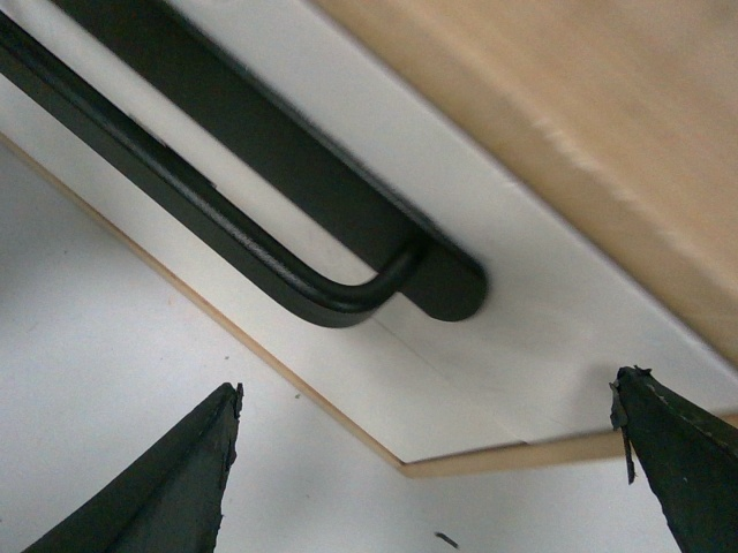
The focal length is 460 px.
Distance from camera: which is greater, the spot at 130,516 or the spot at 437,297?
The spot at 437,297.
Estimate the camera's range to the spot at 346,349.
18.9 cm.
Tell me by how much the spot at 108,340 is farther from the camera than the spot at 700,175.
14.5 cm.
